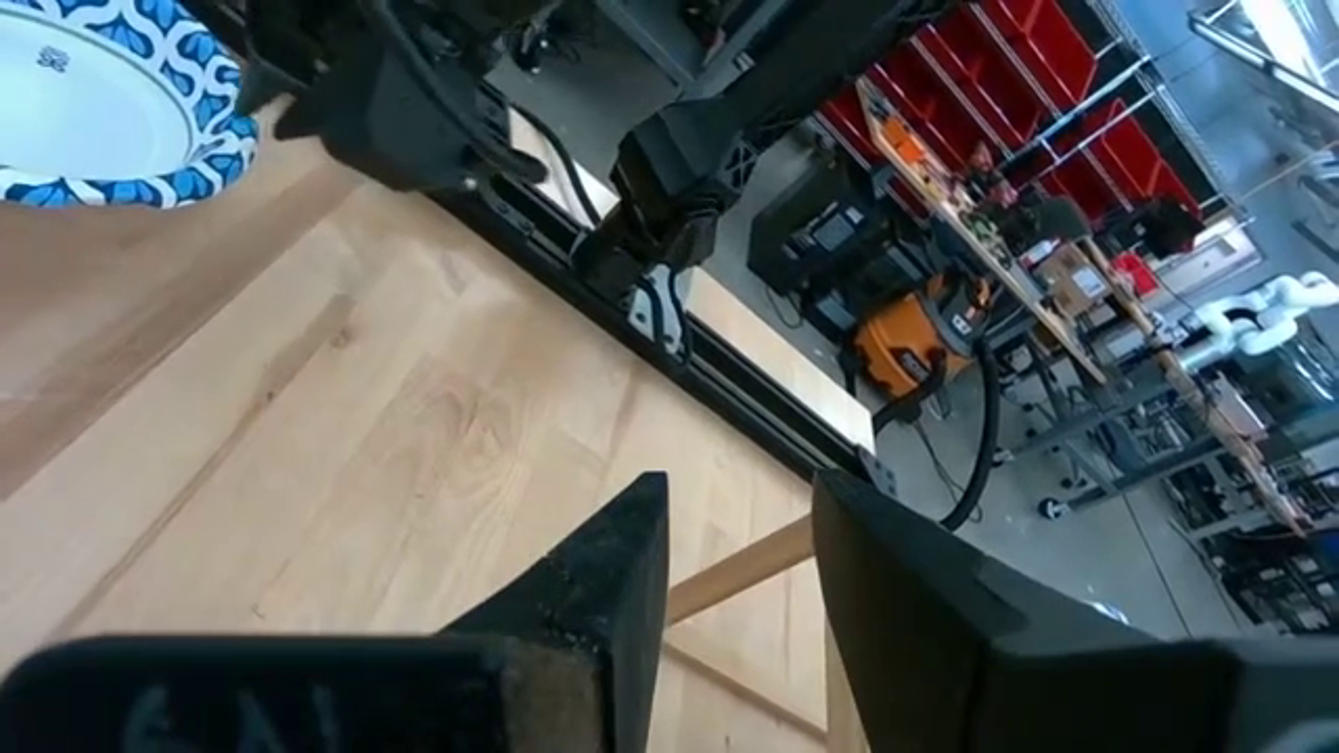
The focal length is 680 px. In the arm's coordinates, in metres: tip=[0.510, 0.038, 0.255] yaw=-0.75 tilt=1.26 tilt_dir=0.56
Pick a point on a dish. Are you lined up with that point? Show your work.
Dish: pixel (84, 105)
Spot straight below the gripper: below the picture
Gap right in the picture: about -0.214 m
Gap up in the picture: about 0.281 m
Picture right, in the arm's axes = (cos(yaw), sin(yaw)) = (cos(-0.75), sin(-0.75)) = (0.732, -0.682)
Picture up, in the arm's axes = (-sin(yaw), cos(yaw)) = (0.682, 0.732)
Move = gap right * picture right + gap up * picture up = -0.214 * (0.732, -0.682) + 0.281 * (0.682, 0.732) = (0.035, 0.352) m
Goal = tip + move = (0.510, 0.038) + (0.035, 0.352) = (0.545, 0.390) m
Distance to move = sqrt(0.035^2 + 0.352^2) = 0.354 m
Lined up (within 0.02 m)? 0.354 >= 0.02, so no
